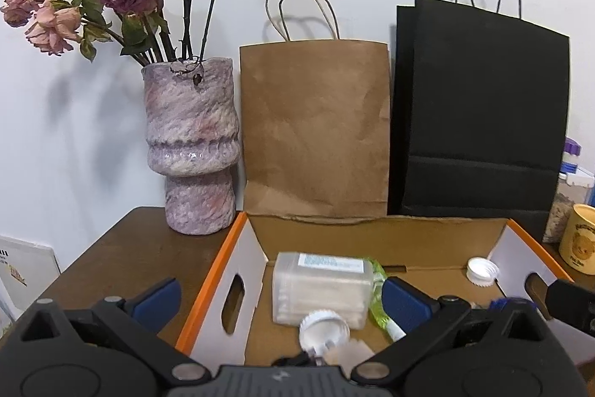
- Scanning this image right to left, as in Arabic, would you reach the vase before or after the centre?
= after
- Which side should I shove the vase from, left or right, so it slides out of the frame across the more distant side edge?
= left
